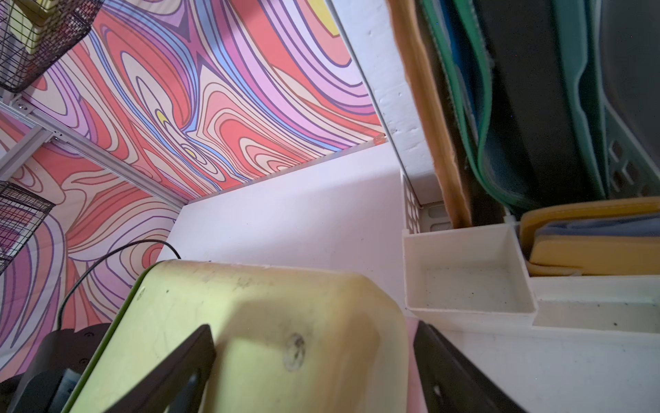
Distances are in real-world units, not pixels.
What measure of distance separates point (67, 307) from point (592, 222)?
981 millimetres

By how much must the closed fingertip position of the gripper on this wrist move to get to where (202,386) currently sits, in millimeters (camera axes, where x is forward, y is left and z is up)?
(-10, 44, -11)

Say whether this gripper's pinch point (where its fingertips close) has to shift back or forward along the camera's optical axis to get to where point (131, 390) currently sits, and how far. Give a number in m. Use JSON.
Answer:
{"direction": "back", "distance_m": 0.032}

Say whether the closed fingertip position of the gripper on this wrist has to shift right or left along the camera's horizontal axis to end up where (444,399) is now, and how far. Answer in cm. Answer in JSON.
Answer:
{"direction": "right", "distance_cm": 4.2}

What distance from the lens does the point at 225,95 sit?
460mm

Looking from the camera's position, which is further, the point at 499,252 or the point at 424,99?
the point at 499,252

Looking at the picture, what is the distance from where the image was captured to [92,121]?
606 mm

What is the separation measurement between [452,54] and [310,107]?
36.5cm

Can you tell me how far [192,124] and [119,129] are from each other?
0.24m

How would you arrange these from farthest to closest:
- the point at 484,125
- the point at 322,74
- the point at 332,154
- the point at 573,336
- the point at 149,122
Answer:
the point at 149,122
the point at 332,154
the point at 322,74
the point at 573,336
the point at 484,125

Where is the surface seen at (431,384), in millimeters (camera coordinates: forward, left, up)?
(84, -41, -60)

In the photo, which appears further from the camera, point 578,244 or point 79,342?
point 79,342

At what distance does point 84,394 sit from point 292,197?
0.38m

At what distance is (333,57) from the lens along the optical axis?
36.3cm

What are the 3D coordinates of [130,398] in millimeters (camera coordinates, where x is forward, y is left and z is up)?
(61, 50, -47)

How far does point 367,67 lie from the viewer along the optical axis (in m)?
0.18

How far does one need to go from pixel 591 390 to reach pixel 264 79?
51.8 cm

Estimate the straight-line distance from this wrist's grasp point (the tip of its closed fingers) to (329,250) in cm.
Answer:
27.2

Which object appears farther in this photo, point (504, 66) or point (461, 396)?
point (504, 66)

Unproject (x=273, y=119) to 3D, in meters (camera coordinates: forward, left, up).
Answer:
(0.482, 0.094, 0.168)

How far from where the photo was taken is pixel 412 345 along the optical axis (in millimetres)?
120

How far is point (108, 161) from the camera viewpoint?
27.39 inches

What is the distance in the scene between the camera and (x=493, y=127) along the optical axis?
145 millimetres

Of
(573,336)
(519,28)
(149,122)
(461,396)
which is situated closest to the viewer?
(461,396)

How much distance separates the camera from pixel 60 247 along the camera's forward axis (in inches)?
23.94

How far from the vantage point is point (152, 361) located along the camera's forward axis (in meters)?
0.11

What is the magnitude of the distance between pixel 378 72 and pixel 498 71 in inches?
3.52
